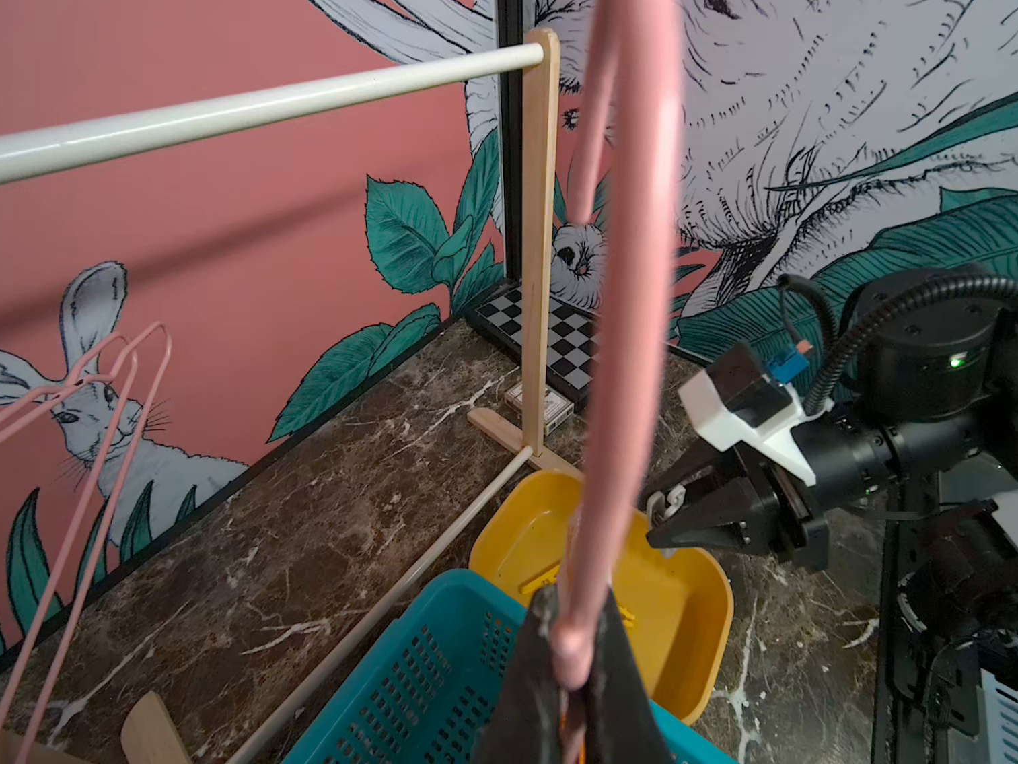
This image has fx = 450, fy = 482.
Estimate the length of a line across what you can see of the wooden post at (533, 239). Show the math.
Physical size ~ 43.1 cm
Edges: (525, 444), (543, 28)
Size in the image = sqrt((543 - 525)**2 + (444 - 28)**2) = 416 px
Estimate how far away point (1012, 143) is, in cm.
49.4
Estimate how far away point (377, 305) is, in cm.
72.5
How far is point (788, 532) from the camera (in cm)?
27.0
